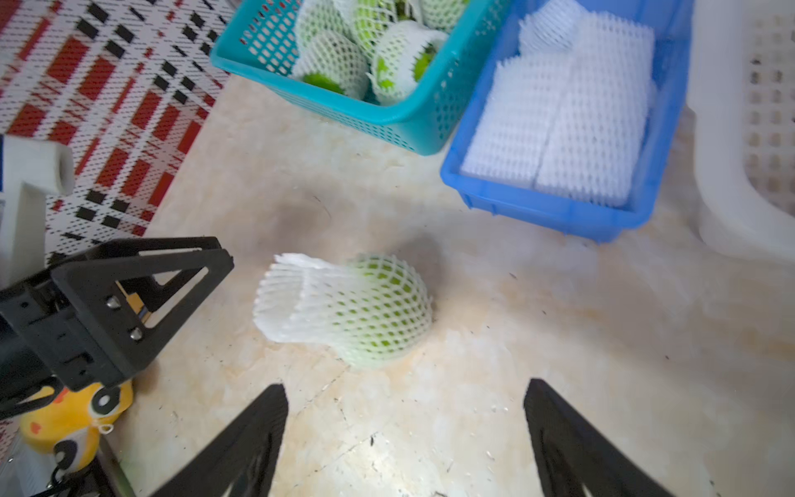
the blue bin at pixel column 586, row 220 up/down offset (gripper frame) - Up: 2.5 centimeters.
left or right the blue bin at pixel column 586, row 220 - Right.
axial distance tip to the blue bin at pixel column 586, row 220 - 9.6 centimeters.
